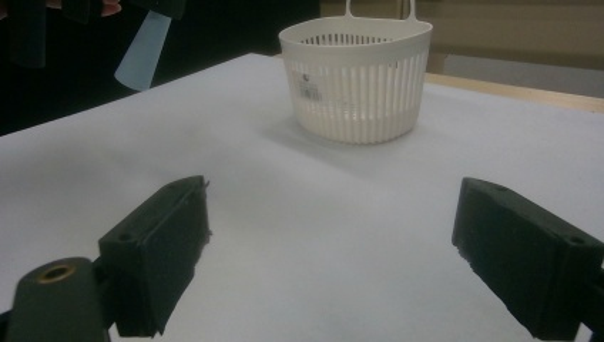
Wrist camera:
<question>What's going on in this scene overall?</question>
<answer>A camera looks out between two dark gripper fingers over a white-covered table. A white slatted plastic basket stands toward the back, and at the upper left some dark parts and a pale bluish, tapered object reach into view. The area behind the table is dark on the left and tan on the right.</answer>
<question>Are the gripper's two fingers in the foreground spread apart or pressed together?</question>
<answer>The two fingers are spread wide apart.</answer>
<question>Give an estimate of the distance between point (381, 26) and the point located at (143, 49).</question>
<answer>About 25.2 cm</answer>
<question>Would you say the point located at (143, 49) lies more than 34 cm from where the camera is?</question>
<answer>Nope</answer>
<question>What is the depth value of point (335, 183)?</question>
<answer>About 27.6 cm</answer>
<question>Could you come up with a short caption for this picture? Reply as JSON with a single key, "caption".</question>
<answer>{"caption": "A white plastic basket on a pale tabletop, seen between dark gripper fingers"}</answer>
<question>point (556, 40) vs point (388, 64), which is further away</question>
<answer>Point (556, 40)</answer>
